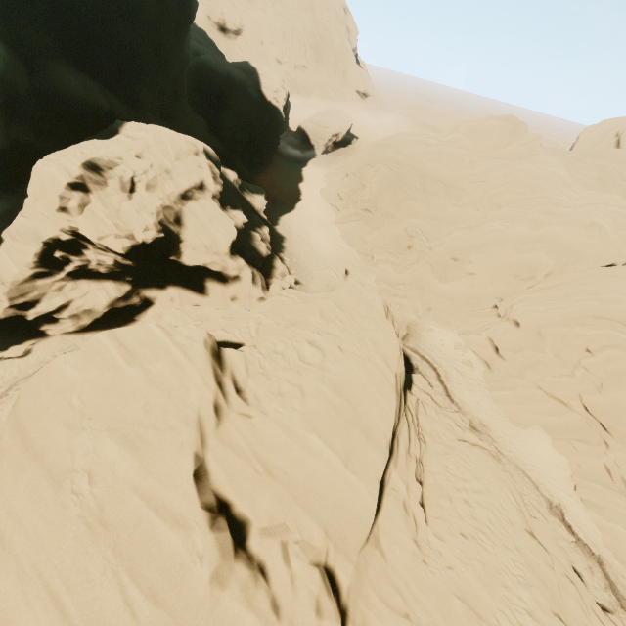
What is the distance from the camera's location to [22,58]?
22188 mm

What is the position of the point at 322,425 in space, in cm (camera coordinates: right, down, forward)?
(27, 332, 920)

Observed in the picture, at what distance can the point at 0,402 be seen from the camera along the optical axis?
1859 centimetres

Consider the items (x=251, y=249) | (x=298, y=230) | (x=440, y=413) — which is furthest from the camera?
(x=298, y=230)

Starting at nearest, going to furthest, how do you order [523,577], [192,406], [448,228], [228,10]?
[192,406] < [523,577] < [448,228] < [228,10]

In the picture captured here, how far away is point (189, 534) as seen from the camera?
6.32 metres

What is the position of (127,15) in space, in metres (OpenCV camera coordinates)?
(-15.42, -24.77, 26.03)

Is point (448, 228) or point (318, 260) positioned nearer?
point (448, 228)

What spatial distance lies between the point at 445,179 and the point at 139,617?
38380 mm

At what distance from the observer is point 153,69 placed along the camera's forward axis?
94.0 feet

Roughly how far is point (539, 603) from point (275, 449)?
10.6 metres

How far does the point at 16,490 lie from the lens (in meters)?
6.77

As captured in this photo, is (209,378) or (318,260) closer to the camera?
(209,378)

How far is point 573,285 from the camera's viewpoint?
2342 cm

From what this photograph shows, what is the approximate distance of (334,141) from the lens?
187 feet

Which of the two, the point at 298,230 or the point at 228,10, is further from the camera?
the point at 228,10

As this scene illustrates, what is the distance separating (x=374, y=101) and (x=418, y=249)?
63223 millimetres

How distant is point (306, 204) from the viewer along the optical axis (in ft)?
144

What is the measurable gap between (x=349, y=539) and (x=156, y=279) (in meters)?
22.2

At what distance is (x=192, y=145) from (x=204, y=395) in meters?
21.8

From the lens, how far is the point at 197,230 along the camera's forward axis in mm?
21812

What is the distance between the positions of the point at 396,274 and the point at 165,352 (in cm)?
2868

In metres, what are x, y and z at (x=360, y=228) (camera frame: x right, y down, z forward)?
(5.76, -10.27, 38.00)
